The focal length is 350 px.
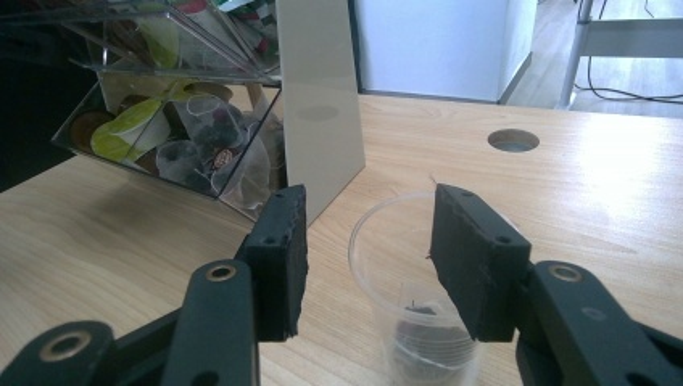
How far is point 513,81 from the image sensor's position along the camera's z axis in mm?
1868

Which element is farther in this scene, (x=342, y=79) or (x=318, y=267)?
(x=342, y=79)

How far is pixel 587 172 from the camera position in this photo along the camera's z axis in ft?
1.018

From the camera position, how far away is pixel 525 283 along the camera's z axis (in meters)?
0.073

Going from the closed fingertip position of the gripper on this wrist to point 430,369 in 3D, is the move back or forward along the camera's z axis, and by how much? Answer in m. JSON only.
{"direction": "forward", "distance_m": 0.045}

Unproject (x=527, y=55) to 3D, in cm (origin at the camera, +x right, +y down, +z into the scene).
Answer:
(110.8, -81.5, 206.5)

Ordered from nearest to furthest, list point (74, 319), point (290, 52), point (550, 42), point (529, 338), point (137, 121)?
point (529, 338)
point (290, 52)
point (74, 319)
point (137, 121)
point (550, 42)

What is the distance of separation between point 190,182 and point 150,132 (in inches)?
2.37

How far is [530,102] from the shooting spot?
1.752 metres

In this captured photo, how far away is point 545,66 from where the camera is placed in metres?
2.081

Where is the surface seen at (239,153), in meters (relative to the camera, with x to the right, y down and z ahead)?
(-0.074, -0.028, 0.254)

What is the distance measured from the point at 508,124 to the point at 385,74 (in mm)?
1587

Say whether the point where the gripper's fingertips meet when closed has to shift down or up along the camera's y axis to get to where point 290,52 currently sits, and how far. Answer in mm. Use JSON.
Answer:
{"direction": "up", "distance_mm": 103}

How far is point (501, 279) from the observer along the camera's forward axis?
7.4 centimetres

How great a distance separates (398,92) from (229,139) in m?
1.762

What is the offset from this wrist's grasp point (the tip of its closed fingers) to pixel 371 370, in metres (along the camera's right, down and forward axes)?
(0.008, 0.095, 0.085)

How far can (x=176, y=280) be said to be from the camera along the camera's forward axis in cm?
27.6

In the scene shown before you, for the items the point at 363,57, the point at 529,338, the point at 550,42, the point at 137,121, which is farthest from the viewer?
the point at 550,42

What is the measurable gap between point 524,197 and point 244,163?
0.231 meters

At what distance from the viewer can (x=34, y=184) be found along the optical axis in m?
0.453

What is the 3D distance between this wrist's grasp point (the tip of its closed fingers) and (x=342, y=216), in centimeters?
19.9

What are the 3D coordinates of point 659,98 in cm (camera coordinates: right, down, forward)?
(148.1, -43.5, 161.6)

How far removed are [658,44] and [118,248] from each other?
1.860 meters

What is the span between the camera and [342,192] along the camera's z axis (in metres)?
0.340

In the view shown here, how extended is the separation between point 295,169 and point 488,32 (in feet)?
5.273

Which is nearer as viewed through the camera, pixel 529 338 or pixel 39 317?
pixel 529 338

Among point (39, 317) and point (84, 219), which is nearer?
point (39, 317)
